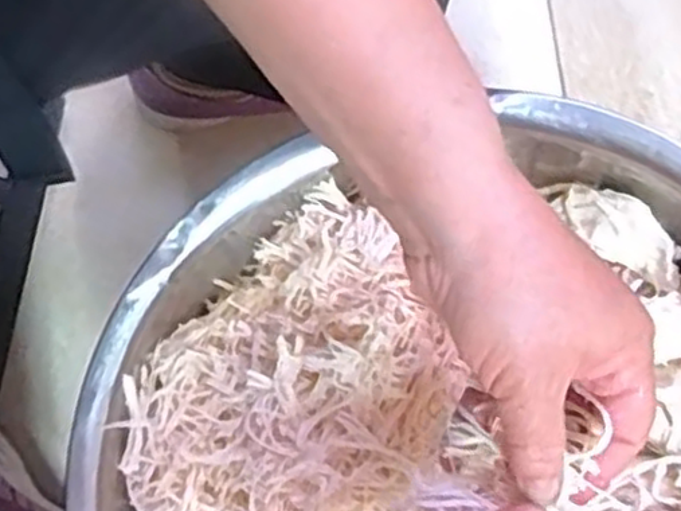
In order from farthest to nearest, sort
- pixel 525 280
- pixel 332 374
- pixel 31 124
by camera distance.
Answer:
pixel 31 124 → pixel 332 374 → pixel 525 280

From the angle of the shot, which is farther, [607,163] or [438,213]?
[607,163]

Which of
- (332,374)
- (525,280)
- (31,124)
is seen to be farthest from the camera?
(31,124)

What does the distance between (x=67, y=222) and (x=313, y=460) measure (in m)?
0.416

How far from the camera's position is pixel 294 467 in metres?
0.369

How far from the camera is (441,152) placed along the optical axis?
0.273 m

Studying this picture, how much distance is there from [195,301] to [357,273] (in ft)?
0.277

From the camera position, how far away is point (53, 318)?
71.3cm

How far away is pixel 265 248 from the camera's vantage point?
1.358 ft

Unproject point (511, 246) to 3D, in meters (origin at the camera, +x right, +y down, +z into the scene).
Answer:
(0.054, -0.003, 0.274)

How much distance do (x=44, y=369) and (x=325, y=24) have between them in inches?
20.49

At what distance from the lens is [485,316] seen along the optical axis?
0.279 m

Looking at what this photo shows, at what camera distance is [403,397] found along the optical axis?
37.3cm

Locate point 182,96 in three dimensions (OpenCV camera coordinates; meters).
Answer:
(-0.118, -0.119, 0.655)

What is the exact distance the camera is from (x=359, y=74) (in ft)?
0.907

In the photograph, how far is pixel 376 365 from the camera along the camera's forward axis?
1.207 ft

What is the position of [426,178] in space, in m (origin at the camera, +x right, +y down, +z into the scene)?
(0.027, -0.025, 0.276)

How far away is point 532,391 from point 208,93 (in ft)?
1.394

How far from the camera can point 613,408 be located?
0.996 ft

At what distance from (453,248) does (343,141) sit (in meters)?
0.053

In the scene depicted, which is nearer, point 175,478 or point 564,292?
point 564,292

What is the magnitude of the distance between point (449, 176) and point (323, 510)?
6.61 inches

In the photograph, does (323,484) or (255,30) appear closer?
(255,30)
